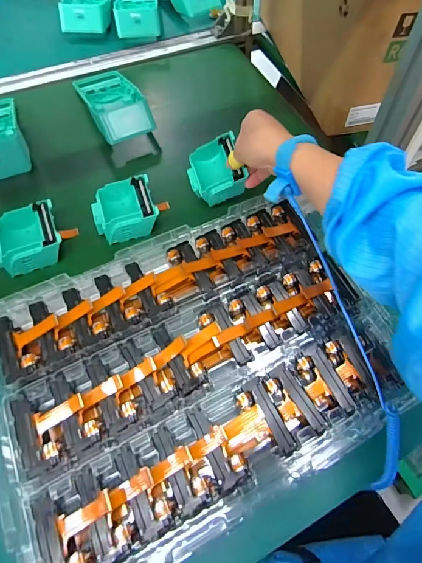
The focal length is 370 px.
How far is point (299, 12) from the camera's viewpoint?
586 millimetres

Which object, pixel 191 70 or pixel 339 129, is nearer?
pixel 339 129

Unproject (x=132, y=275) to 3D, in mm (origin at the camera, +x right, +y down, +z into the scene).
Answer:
(-80, -10, 408)

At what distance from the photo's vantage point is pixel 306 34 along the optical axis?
58.2 cm

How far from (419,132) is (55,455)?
54.2 centimetres

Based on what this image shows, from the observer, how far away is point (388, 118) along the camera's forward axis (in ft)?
1.398

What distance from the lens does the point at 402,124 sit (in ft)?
1.363

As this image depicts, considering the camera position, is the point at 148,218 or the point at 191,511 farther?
the point at 148,218

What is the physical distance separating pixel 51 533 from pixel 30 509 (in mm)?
25

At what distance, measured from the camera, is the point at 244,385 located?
1.152ft

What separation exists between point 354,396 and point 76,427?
0.260m

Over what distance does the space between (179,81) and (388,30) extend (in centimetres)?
39.8

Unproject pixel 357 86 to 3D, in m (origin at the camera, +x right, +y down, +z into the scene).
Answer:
(0.237, -0.315, 0.537)

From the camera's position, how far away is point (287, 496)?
0.423 m

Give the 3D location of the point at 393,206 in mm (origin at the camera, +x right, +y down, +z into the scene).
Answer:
(143, -59, 265)

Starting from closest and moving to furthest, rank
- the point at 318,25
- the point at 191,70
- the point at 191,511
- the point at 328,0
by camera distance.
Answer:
the point at 191,511 → the point at 328,0 → the point at 318,25 → the point at 191,70

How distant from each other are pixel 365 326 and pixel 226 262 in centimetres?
16.6

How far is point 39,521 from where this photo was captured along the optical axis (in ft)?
1.049

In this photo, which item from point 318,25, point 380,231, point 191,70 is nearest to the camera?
point 380,231

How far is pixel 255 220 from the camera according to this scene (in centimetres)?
42.5

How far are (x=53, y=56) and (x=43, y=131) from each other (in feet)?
0.699

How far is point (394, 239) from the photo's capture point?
0.842 ft

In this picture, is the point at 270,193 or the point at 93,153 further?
the point at 93,153
